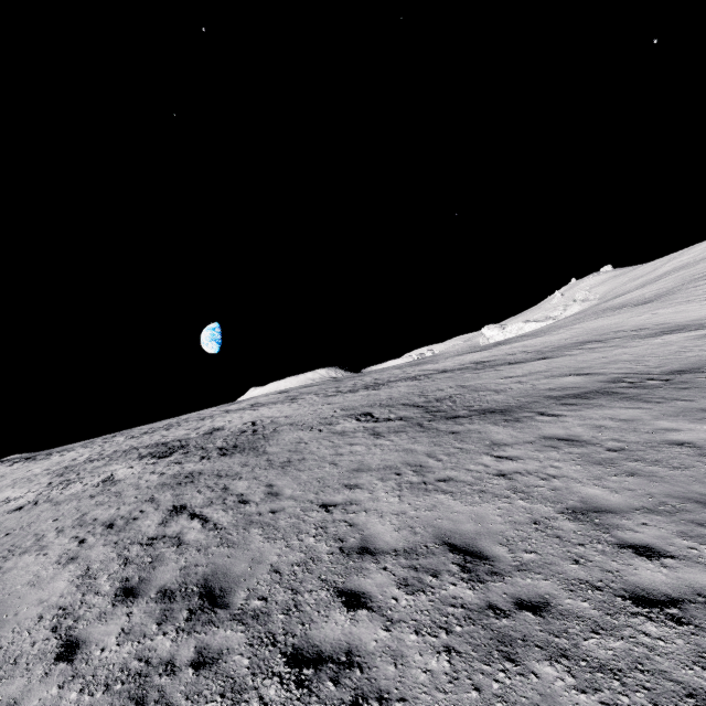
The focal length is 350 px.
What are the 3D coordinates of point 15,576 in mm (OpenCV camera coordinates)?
(-7455, 4941, 7809)

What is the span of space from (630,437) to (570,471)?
269cm

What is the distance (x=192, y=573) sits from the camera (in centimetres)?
646

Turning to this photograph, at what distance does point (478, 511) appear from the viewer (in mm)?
6793

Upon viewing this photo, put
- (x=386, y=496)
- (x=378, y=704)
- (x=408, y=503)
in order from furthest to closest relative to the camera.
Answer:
1. (x=386, y=496)
2. (x=408, y=503)
3. (x=378, y=704)

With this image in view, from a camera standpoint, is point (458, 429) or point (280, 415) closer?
point (458, 429)

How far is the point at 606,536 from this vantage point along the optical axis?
5406 millimetres

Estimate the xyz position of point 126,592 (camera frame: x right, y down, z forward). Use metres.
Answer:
(-4.01, 4.25, 6.25)

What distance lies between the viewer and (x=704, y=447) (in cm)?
780

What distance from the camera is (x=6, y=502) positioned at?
18375 millimetres

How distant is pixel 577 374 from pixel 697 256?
7387 cm

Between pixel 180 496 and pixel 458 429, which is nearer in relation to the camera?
pixel 180 496

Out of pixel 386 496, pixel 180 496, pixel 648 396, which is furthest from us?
pixel 648 396

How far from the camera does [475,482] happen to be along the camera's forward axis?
8.06 meters

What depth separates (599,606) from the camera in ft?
13.7

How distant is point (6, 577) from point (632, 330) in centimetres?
3718

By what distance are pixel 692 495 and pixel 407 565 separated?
508 centimetres

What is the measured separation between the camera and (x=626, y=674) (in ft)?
11.0

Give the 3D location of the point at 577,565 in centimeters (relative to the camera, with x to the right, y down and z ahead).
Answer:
(312, 295, 490)

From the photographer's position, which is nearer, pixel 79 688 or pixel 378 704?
pixel 378 704

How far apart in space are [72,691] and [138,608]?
1.41 metres

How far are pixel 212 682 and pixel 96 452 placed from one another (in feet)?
129

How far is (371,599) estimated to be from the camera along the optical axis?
496cm
